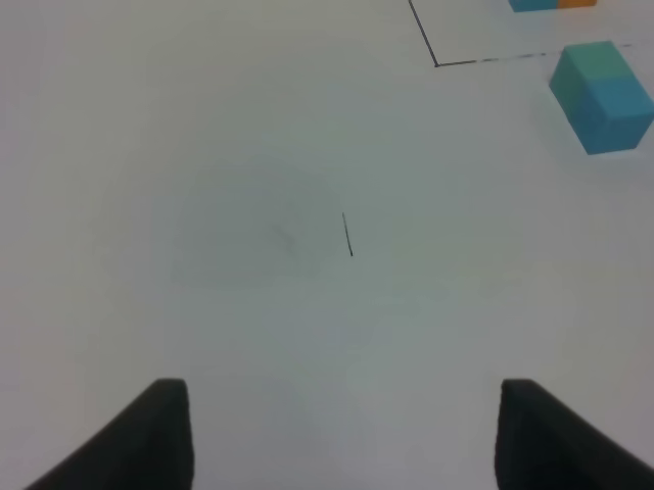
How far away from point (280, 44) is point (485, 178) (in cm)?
20.0

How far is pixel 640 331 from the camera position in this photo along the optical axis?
0.369m

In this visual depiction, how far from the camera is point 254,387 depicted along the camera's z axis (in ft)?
1.139

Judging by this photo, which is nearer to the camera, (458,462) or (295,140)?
(458,462)

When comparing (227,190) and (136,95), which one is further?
(136,95)

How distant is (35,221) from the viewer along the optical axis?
0.405 metres

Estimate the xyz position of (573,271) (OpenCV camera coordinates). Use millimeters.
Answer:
(155, 18, 391)

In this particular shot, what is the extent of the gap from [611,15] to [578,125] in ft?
0.477

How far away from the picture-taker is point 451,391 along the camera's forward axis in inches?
13.69

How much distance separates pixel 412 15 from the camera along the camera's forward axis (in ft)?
1.723

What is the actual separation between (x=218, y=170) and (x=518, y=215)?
0.206m

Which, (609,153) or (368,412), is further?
(609,153)

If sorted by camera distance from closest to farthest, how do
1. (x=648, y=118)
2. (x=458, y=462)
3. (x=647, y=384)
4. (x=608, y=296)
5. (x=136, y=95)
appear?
(x=458, y=462)
(x=647, y=384)
(x=608, y=296)
(x=648, y=118)
(x=136, y=95)

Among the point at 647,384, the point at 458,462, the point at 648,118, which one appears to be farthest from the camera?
the point at 648,118

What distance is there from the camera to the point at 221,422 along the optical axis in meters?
0.336

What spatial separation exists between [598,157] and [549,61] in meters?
0.101

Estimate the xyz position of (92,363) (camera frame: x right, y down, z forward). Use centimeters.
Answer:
(-13.1, 6.9, 35.3)

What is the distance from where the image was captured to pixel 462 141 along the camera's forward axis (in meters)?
0.450

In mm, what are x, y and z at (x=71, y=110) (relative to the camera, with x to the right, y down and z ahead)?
(-186, -96, 459)

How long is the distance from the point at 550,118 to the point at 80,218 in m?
0.339

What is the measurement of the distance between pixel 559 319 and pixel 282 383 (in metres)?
0.169

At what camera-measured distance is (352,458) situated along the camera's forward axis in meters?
0.327

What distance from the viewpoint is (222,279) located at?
0.385 m
